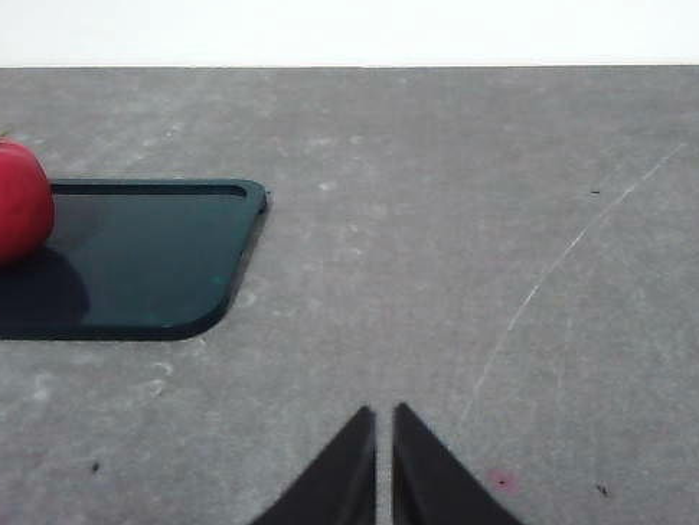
### whether the spot at column 526, row 331 is farther from the viewer than the spot at column 447, row 509
Format: JSON
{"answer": true}

### whether the spot at column 472, row 238 is farther from the viewer than the spot at column 606, row 362
Format: JSON
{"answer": true}

### whether the spot at column 340, row 162 is farther from the viewer than the spot at column 74, row 473
Format: JSON
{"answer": true}

### What's the distance to the spot at column 376, row 18 from the camera position? [cm] Format: JSON
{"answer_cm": 66.2}

